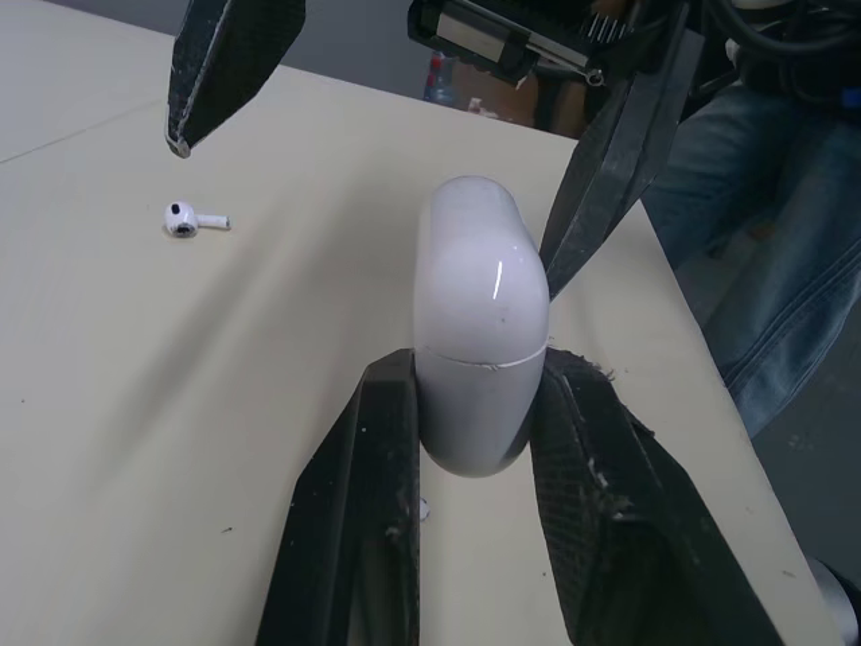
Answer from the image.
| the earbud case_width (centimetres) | 2.0 |
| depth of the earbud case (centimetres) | 7.2 |
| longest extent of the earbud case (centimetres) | 5.1 |
